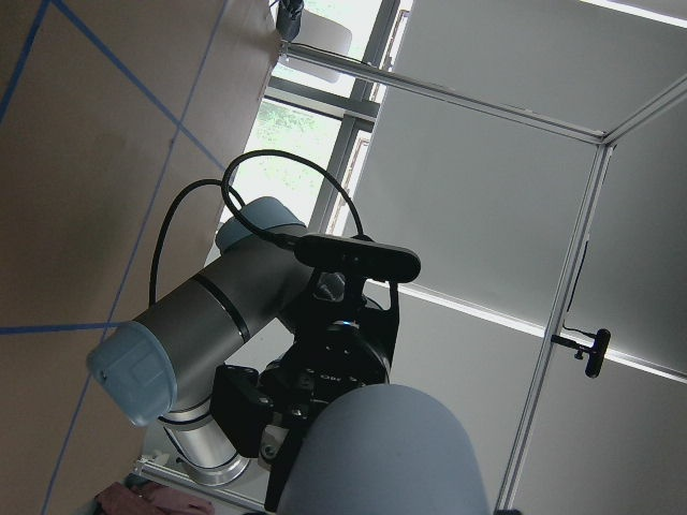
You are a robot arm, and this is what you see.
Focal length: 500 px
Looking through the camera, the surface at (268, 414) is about 24 cm away.
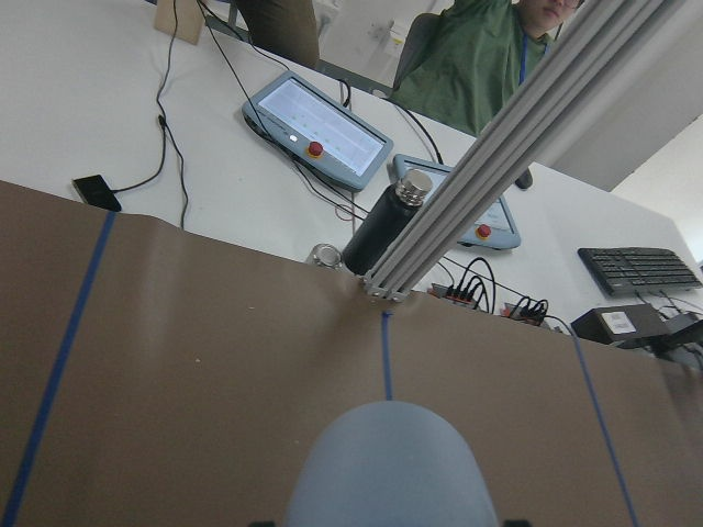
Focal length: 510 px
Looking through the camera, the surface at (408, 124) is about 132 cm away.
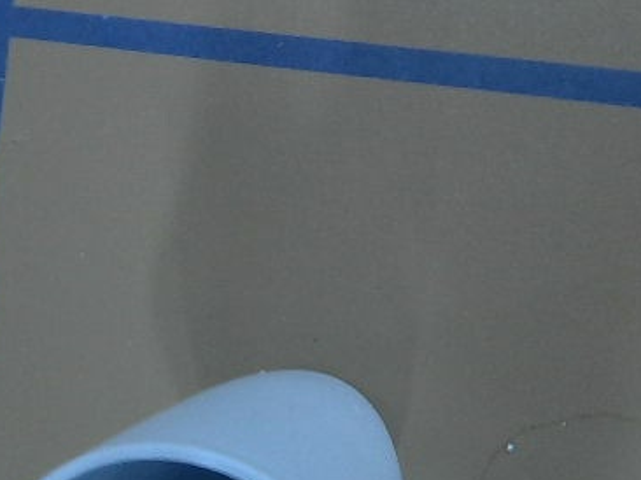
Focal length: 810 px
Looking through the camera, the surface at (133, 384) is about 26 cm away.
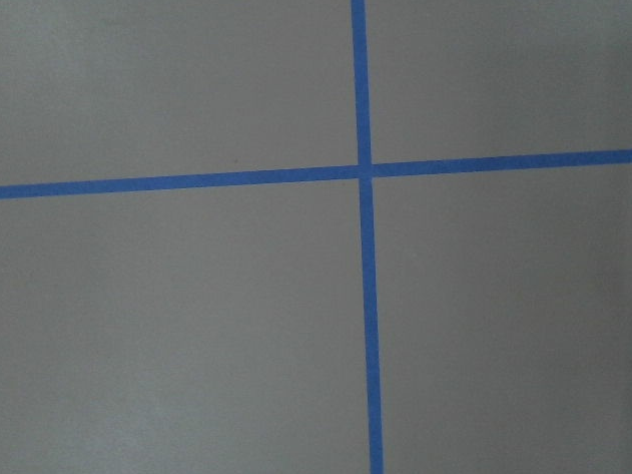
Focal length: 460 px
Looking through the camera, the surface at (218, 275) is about 36 cm away.
